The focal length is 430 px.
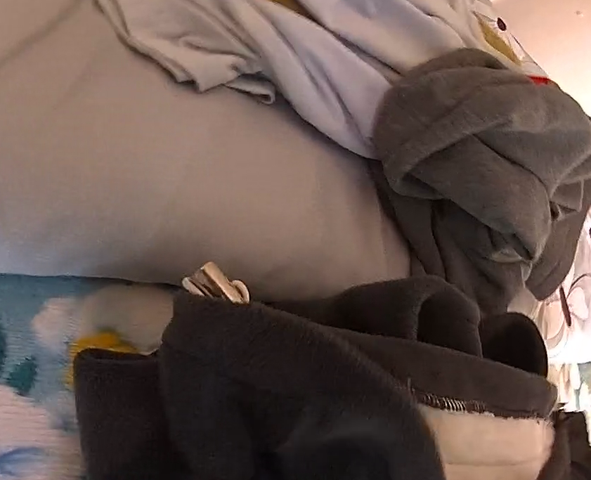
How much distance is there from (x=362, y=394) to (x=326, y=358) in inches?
0.52

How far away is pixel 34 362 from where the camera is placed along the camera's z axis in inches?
5.84

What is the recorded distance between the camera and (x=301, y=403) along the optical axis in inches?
4.04

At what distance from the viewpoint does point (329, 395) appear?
0.103m

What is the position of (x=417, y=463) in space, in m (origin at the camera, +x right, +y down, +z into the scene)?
(0.035, 0.057, 0.101)

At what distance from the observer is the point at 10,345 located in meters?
0.144

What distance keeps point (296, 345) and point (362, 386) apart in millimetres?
20

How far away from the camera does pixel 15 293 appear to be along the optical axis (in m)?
0.153

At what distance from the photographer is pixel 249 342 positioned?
0.105 metres

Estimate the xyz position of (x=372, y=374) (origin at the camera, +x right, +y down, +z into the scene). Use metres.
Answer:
(0.020, 0.033, 0.105)

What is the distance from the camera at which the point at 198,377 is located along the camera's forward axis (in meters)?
0.106

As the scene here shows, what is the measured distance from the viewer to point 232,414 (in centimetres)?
10.4

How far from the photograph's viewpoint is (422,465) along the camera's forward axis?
101 mm

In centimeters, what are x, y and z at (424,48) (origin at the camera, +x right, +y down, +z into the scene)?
(8.3, -12.3, 24.5)
